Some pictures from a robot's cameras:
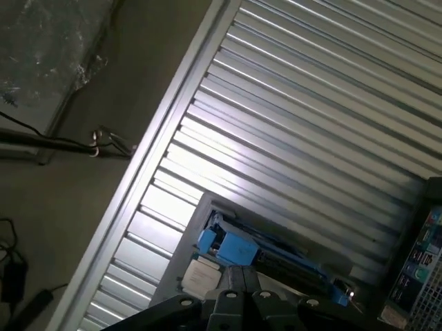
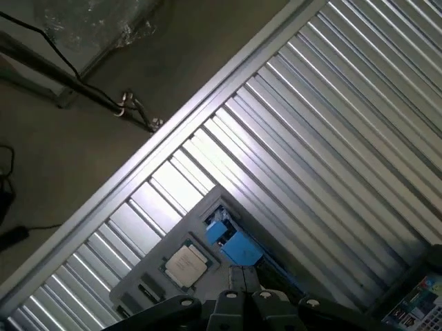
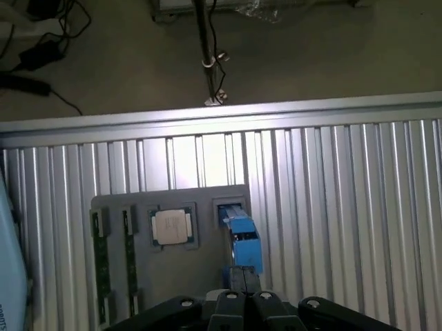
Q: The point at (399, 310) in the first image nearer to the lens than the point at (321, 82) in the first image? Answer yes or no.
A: yes
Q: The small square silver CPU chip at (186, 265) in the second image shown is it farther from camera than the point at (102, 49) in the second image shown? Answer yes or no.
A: no
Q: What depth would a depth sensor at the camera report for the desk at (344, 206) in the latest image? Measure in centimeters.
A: It's about 35.8cm away.
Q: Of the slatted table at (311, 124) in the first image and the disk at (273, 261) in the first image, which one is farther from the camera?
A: The slatted table sits farther back.
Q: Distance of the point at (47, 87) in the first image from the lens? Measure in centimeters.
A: Somewhere near 106.8cm.
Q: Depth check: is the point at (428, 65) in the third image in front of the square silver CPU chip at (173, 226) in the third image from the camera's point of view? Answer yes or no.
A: no
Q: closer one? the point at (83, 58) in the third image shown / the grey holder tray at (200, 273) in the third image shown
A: The grey holder tray at (200, 273) in the third image shown is in front.
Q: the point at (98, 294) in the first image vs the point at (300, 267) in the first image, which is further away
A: The point at (98, 294) in the first image.
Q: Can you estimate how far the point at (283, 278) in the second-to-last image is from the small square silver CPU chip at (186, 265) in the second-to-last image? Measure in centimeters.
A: The distance is about 16.2cm.
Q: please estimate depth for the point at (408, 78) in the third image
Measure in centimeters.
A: Close to 121.3cm.
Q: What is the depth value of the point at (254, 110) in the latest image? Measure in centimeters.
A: Its depth is about 36.3cm.
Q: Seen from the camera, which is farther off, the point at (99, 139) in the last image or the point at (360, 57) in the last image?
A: It's the point at (360, 57) in the last image.
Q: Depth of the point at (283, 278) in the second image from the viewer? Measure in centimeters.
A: Its depth is about 20.7cm.
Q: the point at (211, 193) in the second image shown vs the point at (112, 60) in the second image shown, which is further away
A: My answer is the point at (112, 60) in the second image shown.
